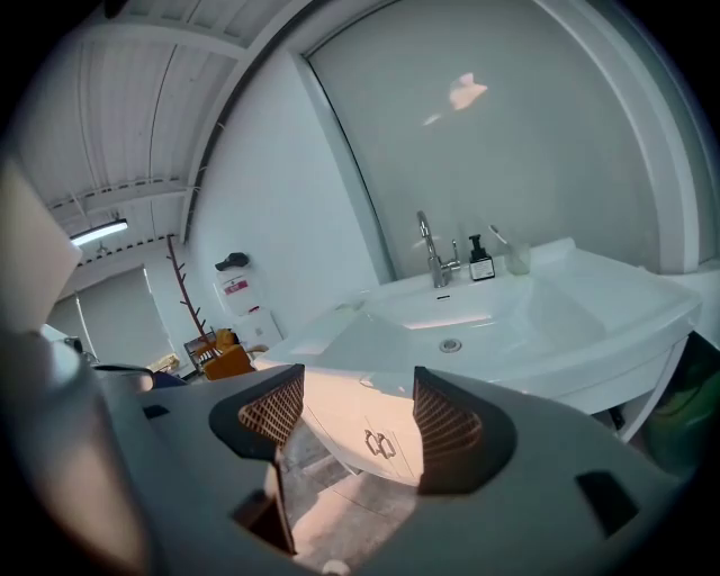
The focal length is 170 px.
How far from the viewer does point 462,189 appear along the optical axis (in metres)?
0.591

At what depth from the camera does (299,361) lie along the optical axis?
40.0 cm

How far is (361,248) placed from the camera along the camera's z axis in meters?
0.742

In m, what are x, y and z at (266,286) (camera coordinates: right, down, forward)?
(-0.758, 0.011, 1.261)

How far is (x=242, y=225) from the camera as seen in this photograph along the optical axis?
1.209 metres

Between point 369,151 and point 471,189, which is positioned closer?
point 471,189

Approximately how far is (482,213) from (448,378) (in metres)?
0.768

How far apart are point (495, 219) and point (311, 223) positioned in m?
0.859

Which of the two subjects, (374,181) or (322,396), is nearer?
(322,396)

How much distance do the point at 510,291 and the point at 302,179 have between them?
102.4 cm

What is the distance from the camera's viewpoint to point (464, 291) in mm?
499

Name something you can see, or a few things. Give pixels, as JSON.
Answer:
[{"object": "ceiling strip lamp", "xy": [96, 233]}]

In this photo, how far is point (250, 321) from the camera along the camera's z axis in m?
1.214

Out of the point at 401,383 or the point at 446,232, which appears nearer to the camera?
the point at 401,383

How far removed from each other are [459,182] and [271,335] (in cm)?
162.2

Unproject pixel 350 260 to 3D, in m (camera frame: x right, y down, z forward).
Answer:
(-0.048, -0.116, 0.791)

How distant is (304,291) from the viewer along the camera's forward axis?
1030mm

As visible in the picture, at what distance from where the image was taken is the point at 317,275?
0.925 metres
